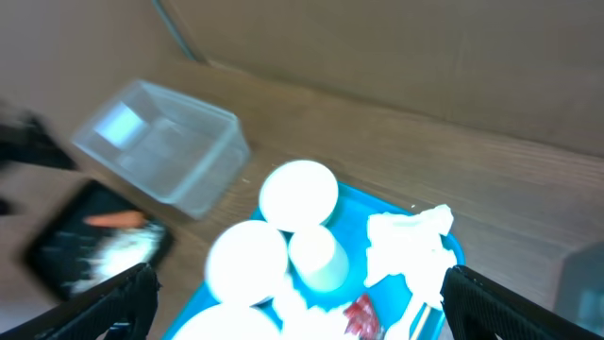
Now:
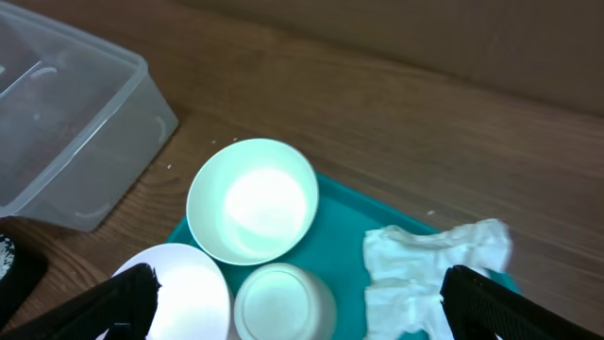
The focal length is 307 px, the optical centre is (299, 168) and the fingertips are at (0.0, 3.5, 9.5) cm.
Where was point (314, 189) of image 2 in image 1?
[336, 190]
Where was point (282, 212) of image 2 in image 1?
[316, 204]
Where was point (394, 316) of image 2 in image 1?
[382, 264]
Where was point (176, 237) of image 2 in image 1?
[253, 217]
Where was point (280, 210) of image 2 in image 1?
[315, 203]
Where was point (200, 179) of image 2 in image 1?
[266, 185]
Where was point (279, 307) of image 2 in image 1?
[316, 246]
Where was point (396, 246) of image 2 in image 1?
[387, 224]
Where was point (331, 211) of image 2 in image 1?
[347, 205]
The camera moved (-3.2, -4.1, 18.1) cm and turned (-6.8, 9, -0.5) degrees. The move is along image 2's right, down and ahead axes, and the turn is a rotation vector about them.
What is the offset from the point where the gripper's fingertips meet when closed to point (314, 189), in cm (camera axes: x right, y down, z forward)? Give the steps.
Match in image 1: (336, 190)
Lens distortion: small
Without the rotation = (336, 190) rotated by (6.8, -9, 0.5) degrees = (287, 154)
Disparity in y = 154 - 189 = -35 px
Pixels from centre = 154 - 168 = -14 px
Depth = (focal length · move down - pixels from centre · move ahead) / disparity = (307 · (-4.1) - (-14) · 18.1) / (-35) = (-1258.7 - (-253.4)) / (-35) = -1005.3 / (-35) = 28.7 cm
Right of the camera = (x - centre x) · depth / focal length = (314 - 299) · 28.7 / 307 = 1.4 cm
Down from the camera = (y - centre y) · depth / focal length = (189 - 168) · 28.7 / 307 = 2.0 cm
Offset = (right, down, depth) - fingertips = (1.4, 2.0, 28.7) - (0.0, 3.5, 9.5) = (1.4, -1.5, 19.2) cm
Would the fingertips close on that exact spot? no
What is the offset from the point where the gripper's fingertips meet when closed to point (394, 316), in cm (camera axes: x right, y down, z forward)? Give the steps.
Match in image 1: (382, 264)
Lens distortion: small
Without the rotation = (382, 264) rotated by (6.8, -9, 0.5) degrees = (330, 224)
Disparity in y = 224 - 316 = -92 px
Pixels from centre = 224 - 168 = 56 px
Depth = (focal length · move down - pixels from centre · move ahead) / disparity = (307 · (-4.1) - 56 · 18.1) / (-92) = (-1258.7 - 1013.6) / (-92) = -2272.3 / (-92) = 24.7 cm
Right of the camera = (x - centre x) · depth / focal length = (394 - 299) · 24.7 / 307 = 7.6 cm
Down from the camera = (y - centre y) · depth / focal length = (316 - 168) · 24.7 / 307 = 11.9 cm
Offset = (right, down, depth) - fingertips = (7.6, 11.9, 24.7) - (0.0, 3.5, 9.5) = (7.6, 8.4, 15.2) cm
Would the fingertips close on that exact spot? no
